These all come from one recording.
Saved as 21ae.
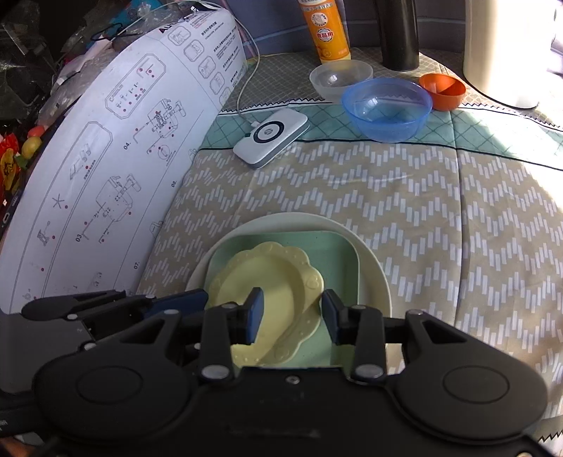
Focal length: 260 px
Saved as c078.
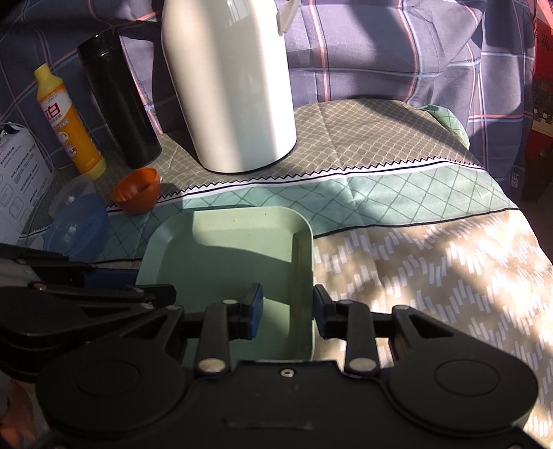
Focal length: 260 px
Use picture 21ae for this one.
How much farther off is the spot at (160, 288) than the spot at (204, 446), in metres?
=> It's 0.252 meters deeper.
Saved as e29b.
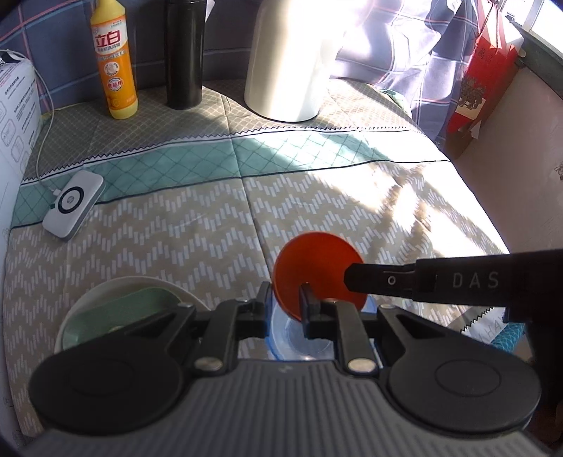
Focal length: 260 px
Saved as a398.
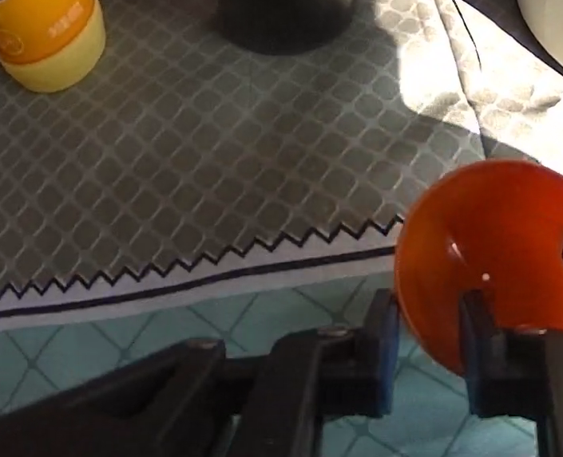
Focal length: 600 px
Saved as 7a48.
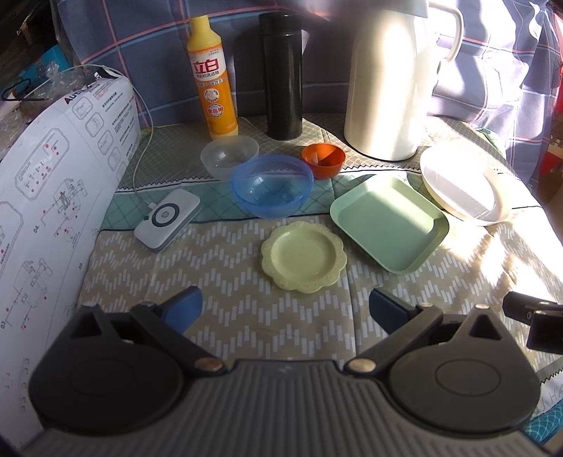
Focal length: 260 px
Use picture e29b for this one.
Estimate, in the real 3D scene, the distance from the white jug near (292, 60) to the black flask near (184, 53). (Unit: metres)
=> About 0.173 meters.
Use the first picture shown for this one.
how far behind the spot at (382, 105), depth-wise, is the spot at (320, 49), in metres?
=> Roughly 0.057 meters farther from the camera.
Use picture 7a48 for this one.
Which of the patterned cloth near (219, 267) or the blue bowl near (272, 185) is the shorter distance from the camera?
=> It looks like the patterned cloth is nearer.
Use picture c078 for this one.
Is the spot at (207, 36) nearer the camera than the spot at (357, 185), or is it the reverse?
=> The spot at (207, 36) is closer.
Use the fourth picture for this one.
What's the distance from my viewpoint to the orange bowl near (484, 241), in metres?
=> Looks like 0.164 meters.
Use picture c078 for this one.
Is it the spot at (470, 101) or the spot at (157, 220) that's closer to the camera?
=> Looks like the spot at (157, 220).
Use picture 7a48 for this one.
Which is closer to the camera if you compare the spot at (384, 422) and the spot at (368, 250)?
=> The closer one is the spot at (384, 422).
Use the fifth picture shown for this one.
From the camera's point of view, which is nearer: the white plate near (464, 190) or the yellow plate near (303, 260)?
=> The yellow plate is nearer.
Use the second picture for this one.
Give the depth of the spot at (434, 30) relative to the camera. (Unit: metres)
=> Roughly 0.284 meters from the viewpoint.
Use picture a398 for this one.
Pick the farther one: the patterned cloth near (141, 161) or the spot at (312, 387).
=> My answer is the patterned cloth near (141, 161).
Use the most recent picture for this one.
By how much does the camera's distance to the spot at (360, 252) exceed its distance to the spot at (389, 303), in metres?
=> Estimated 0.196 meters.
